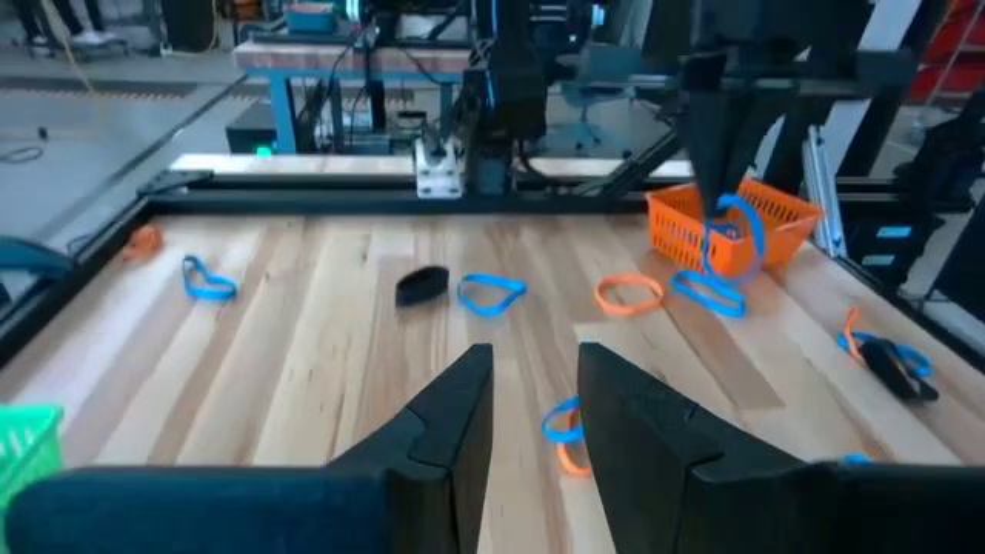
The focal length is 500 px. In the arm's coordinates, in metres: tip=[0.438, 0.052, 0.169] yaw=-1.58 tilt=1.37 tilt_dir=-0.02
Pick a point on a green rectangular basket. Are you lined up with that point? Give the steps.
Green rectangular basket: at (28, 423)
Going straight down, the gripper lands: below the picture
Gap right in the picture ≈ -0.234 m
Gap up in the picture ≈ 0.085 m
Picture right, in the arm's axes = (cos(yaw), sin(yaw)) = (cos(-1.58), sin(-1.58)) = (-0.009, -1.000)
Picture up, in the arm's axes = (-sin(yaw), cos(yaw)) = (1.000, -0.009)
Move = gap right × picture right + gap up × picture up = -0.234 × (-0.009, -1.000) + 0.085 × (1.000, -0.009) = (0.087, 0.233) m
New position = tip + move = (0.438, 0.052) + (0.087, 0.233) = (0.525, 0.285) m
Distance to move = √(0.087² + 0.233²) = 0.249 m
Lined up (within 0.02 m)? 0.249 ≥ 0.02, so no
